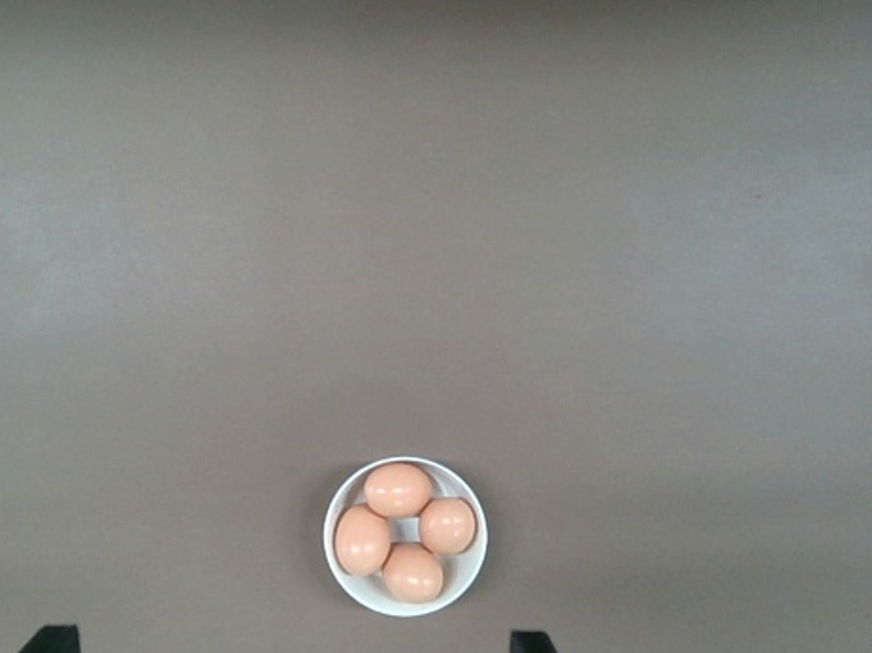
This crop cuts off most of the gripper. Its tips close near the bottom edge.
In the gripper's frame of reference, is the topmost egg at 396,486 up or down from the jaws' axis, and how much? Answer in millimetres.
Shift 58 millimetres down.
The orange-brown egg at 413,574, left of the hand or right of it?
Right, no doubt.
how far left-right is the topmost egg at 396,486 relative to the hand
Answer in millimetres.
Best guess: 48 millimetres right.
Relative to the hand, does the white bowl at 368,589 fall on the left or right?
It's right for the white bowl at 368,589.
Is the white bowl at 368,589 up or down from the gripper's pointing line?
Shift down.
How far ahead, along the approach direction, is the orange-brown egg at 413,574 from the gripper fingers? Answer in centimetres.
Around 35.1 centimetres to go.
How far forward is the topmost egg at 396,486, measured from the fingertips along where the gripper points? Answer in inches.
14.1 inches in the pointing direction.
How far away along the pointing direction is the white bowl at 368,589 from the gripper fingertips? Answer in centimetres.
It's 36.5 centimetres.
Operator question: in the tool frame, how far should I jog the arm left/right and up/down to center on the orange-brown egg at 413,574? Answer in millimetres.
You'd move 60 millimetres right and 122 millimetres down.
